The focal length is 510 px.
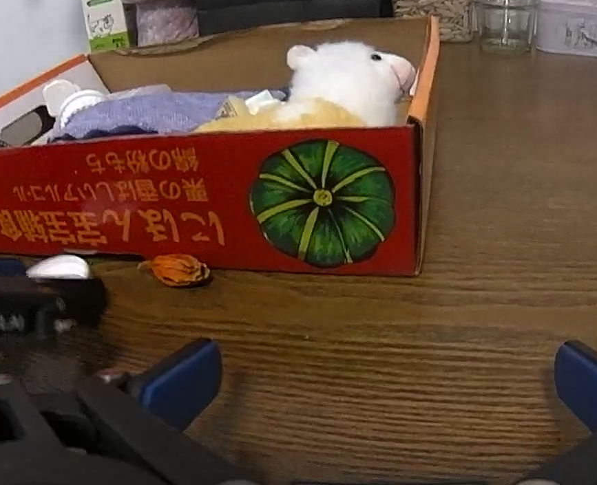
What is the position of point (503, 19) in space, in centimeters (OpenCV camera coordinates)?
(22.5, -25.5, 50.9)

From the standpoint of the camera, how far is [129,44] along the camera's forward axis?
2.409 ft

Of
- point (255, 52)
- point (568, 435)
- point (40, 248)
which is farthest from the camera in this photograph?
point (255, 52)

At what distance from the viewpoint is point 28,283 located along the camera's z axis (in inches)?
6.26

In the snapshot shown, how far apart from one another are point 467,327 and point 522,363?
2.8cm

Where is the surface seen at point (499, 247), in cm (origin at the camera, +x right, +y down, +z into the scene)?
(9.3, 0.3, 22.5)

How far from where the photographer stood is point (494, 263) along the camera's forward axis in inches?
8.48

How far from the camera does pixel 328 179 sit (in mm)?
194

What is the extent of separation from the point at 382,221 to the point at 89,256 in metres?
0.165

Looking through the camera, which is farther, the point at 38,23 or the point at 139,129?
the point at 38,23

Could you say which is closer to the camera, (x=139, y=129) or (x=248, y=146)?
(x=248, y=146)

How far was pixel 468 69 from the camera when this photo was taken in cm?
46.8

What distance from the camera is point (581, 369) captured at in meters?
0.107

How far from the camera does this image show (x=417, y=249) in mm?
207

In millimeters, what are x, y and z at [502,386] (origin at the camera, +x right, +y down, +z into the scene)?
(68, 50, 161)

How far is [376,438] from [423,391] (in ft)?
0.081

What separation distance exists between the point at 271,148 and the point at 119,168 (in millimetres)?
73

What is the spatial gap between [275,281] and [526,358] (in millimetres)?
113

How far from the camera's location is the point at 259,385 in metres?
0.180

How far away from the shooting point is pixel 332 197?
19.8 cm

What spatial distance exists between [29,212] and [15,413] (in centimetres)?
20.8

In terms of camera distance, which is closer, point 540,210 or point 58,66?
point 540,210

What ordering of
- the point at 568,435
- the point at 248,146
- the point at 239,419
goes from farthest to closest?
the point at 248,146
the point at 239,419
the point at 568,435
